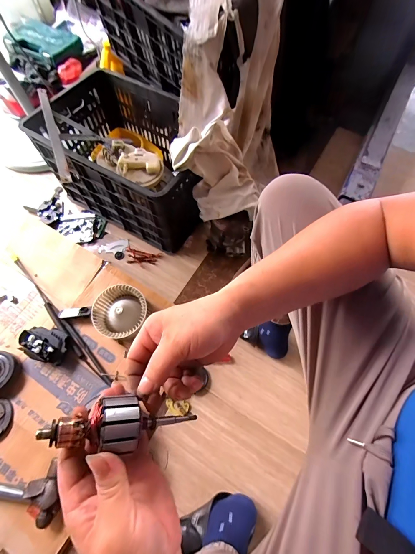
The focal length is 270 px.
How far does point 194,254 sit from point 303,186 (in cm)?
51.8

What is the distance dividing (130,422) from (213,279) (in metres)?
0.62

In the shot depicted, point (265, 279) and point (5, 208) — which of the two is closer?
point (265, 279)

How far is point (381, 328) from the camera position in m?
0.37

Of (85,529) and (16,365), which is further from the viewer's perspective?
(16,365)

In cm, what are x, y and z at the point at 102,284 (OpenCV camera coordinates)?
(-31.7, 2.2, 80.8)

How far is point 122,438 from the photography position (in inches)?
8.54

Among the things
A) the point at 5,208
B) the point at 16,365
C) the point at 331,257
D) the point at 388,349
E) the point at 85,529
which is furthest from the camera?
the point at 5,208

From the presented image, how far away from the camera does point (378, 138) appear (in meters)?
0.99

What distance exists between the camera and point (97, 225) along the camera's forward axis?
0.92 meters

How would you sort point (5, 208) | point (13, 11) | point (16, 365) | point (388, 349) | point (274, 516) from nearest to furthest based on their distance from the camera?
point (388, 349) → point (274, 516) → point (16, 365) → point (5, 208) → point (13, 11)

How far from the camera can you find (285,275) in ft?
0.93

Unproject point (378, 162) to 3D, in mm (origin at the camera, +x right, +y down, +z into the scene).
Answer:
(595, -400, 934)

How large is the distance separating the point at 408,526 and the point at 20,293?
3.166 ft

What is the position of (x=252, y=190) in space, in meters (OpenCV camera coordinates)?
(0.122, -0.232, 0.720)

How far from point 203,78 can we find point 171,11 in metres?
0.20

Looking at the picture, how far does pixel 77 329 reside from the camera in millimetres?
762

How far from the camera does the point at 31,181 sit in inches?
40.45

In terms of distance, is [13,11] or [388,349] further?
[13,11]

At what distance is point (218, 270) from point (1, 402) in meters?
0.68

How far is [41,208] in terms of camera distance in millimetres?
923

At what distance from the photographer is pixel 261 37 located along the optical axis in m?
0.71

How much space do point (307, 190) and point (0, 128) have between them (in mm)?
1287
